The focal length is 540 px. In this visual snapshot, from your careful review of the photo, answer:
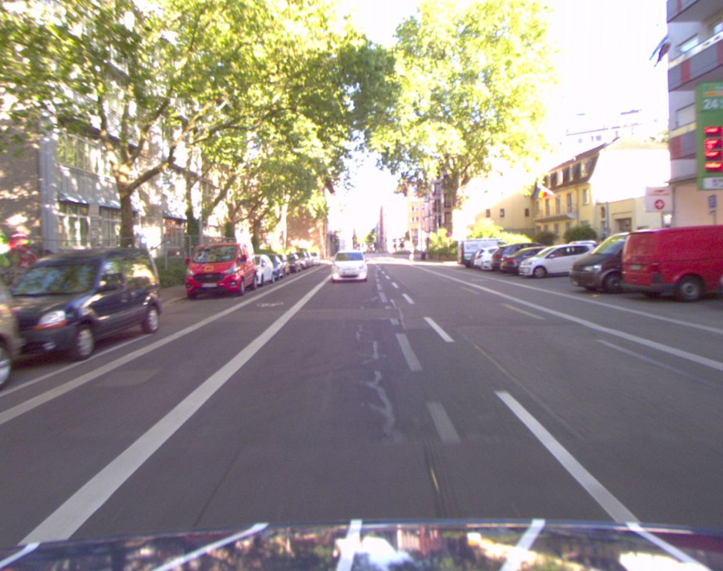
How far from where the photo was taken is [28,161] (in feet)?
73.8

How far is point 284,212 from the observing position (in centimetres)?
6078

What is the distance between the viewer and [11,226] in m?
22.7

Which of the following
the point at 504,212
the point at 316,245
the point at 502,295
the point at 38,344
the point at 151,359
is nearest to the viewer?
the point at 38,344

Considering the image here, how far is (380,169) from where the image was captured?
6738 cm

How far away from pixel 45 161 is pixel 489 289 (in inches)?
785

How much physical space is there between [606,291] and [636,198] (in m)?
34.6

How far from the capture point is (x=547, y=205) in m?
67.1

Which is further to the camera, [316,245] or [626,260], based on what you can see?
[316,245]

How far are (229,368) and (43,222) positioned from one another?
19.4 m

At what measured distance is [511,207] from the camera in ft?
234

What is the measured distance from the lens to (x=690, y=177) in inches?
864

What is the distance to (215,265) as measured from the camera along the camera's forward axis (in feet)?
62.1

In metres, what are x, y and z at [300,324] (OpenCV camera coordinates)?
(-1.36, 0.84, 12.06)

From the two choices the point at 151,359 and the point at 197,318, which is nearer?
the point at 151,359

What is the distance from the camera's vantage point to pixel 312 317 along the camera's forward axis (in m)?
13.2

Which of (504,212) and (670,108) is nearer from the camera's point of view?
(670,108)

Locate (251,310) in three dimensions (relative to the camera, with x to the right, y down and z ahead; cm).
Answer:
(-316, 67, 1561)

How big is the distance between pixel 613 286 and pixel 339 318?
29.8 feet

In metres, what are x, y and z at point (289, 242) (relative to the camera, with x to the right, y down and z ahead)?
(-9.63, -6.01, 71.89)

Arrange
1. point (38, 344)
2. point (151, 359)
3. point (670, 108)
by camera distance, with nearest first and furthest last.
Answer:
1. point (38, 344)
2. point (151, 359)
3. point (670, 108)

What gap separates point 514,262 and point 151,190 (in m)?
23.5

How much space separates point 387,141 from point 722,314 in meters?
43.0
